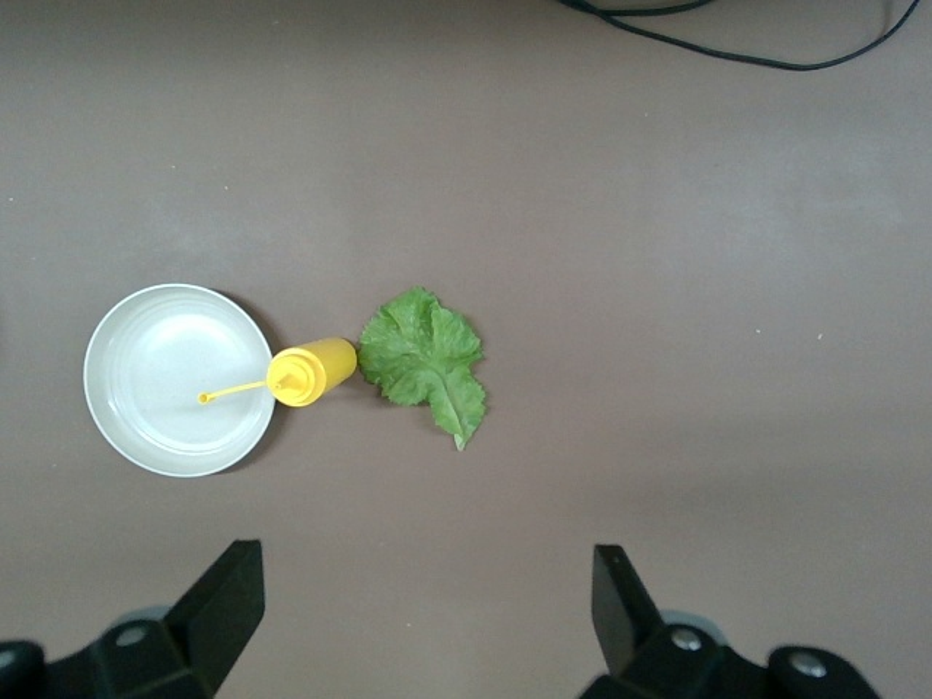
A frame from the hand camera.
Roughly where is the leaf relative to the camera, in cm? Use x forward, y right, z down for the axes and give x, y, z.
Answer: (57.5, -5.2, -0.6)
